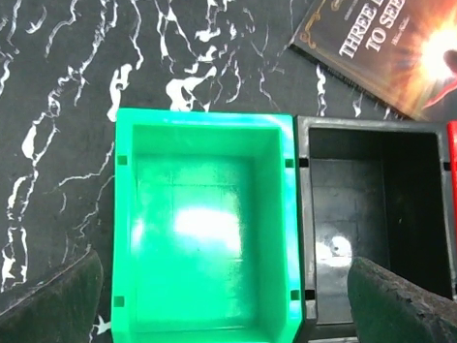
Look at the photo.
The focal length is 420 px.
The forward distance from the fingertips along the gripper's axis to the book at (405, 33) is 30.3 centimeters.
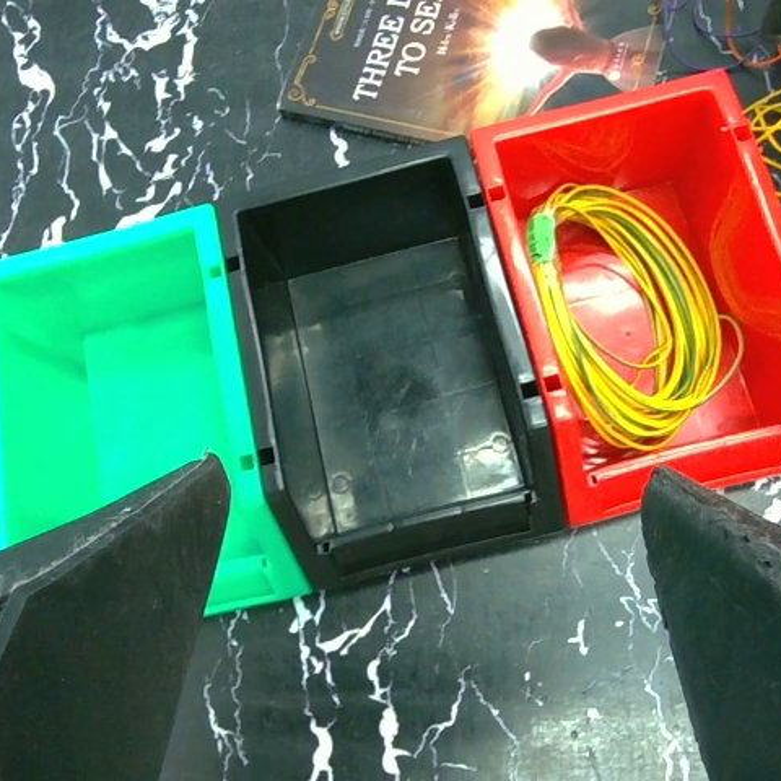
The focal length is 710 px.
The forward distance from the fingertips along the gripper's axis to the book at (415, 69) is 32.8 centimeters.
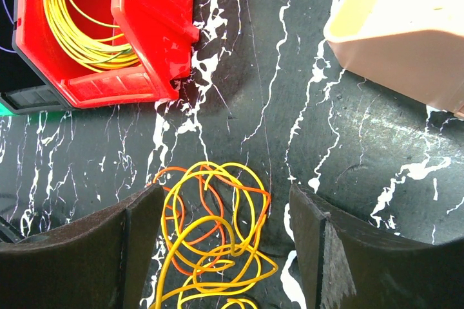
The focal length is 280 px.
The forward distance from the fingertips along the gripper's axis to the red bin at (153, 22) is 10.2 centimeters.
